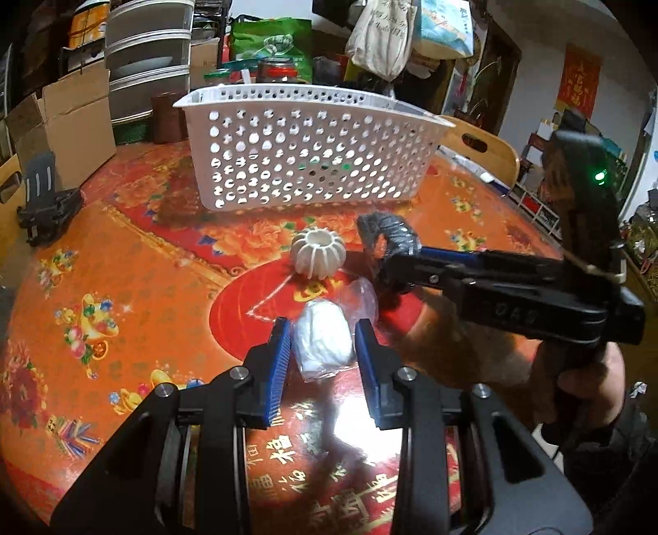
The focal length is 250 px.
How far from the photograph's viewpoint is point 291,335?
0.395 feet

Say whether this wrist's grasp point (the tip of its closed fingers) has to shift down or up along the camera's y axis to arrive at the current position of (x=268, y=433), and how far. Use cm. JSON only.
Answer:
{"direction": "down", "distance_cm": 6.6}

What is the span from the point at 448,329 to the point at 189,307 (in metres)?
0.209

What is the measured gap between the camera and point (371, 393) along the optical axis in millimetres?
78

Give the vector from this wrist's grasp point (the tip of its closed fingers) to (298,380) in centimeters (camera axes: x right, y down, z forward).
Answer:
(-1.5, 4.2, 1.5)

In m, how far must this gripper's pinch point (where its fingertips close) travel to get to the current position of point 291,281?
0.080

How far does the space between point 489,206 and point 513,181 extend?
37.6 centimetres

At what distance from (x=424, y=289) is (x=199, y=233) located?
22.6 centimetres

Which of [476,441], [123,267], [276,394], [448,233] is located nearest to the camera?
[476,441]

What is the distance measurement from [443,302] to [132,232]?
32.6cm

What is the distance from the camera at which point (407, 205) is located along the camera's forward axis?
1.079 feet

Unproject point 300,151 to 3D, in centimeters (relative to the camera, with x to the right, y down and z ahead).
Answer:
(-2.0, -9.9, 21.8)

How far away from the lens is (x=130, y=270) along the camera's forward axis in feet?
0.599

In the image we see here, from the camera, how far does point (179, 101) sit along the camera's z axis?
0.169 metres

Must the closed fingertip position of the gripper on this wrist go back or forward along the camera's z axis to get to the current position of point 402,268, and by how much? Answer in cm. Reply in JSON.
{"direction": "forward", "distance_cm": 3.6}

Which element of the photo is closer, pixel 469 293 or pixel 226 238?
pixel 469 293

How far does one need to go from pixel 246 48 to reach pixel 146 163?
34.94 inches

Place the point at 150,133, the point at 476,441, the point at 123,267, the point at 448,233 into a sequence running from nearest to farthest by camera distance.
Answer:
the point at 476,441, the point at 123,267, the point at 448,233, the point at 150,133

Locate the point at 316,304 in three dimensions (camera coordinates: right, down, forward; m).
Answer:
(-0.003, 0.022, 0.119)

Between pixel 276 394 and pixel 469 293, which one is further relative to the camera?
pixel 469 293

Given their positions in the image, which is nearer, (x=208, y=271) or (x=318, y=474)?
(x=318, y=474)

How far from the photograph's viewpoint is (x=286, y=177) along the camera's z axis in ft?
0.773

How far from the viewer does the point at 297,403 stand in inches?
5.27

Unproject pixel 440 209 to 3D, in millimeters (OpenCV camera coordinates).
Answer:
(175, -73, 340)

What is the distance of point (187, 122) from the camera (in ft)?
0.552

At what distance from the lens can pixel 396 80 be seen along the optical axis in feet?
2.864

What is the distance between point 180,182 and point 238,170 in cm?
15.4
